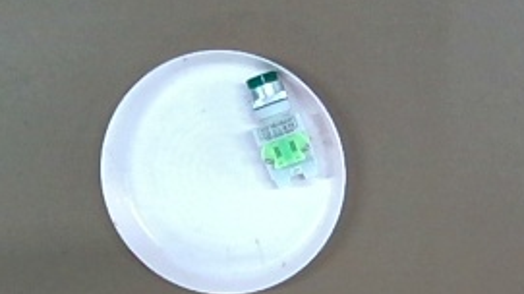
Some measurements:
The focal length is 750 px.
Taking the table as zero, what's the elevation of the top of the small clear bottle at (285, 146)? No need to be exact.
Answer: approximately 3 cm
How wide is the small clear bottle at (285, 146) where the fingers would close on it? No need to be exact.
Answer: approximately 4 cm
